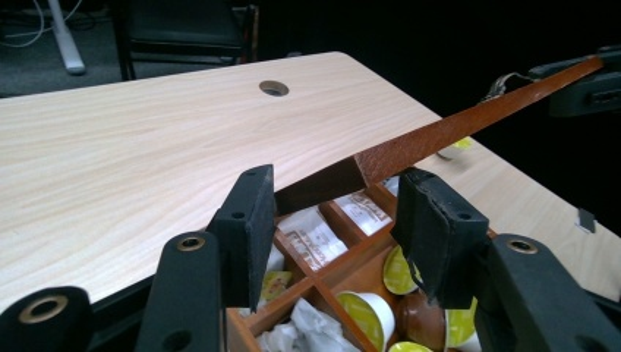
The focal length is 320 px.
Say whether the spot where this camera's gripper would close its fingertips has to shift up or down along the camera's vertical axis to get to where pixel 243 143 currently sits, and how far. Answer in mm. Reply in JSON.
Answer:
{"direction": "up", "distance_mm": 50}

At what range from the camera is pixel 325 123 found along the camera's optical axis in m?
0.484

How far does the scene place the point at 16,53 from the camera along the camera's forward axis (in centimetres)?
143.1

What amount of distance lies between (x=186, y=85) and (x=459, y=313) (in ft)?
1.461

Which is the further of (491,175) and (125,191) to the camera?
(491,175)

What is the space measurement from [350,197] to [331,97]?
27.3cm

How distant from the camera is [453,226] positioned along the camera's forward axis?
0.227 ft

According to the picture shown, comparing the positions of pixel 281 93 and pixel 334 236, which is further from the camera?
pixel 281 93

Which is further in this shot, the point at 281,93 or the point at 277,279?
the point at 281,93

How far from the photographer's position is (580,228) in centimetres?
44.6

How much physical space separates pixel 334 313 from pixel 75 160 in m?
0.302

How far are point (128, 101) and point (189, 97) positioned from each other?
7.8 centimetres

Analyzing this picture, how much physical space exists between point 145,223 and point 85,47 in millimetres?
1782

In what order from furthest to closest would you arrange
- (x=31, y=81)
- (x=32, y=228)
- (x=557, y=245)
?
1. (x=31, y=81)
2. (x=557, y=245)
3. (x=32, y=228)

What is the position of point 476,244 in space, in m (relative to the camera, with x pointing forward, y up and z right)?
(0.071, -0.015, 0.037)

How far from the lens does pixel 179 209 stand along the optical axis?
1.031ft

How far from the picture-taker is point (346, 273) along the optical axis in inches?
11.20

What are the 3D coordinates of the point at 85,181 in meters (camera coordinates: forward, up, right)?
(0.311, -0.005, -0.222)

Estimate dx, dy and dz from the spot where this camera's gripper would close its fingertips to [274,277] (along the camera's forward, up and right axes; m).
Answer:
(0.126, -0.069, -0.037)

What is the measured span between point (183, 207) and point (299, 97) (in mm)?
283

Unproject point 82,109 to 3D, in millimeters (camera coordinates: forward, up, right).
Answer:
(383, 81, -277)

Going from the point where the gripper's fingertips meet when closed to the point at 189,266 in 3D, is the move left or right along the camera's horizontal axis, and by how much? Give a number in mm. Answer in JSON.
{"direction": "left", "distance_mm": 32}

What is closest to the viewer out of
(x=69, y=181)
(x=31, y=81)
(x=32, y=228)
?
(x=32, y=228)

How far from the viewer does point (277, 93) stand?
517mm

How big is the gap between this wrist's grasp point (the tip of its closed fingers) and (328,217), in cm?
18.7

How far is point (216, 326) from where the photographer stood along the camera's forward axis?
4.7 centimetres

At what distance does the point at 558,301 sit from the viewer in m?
0.051
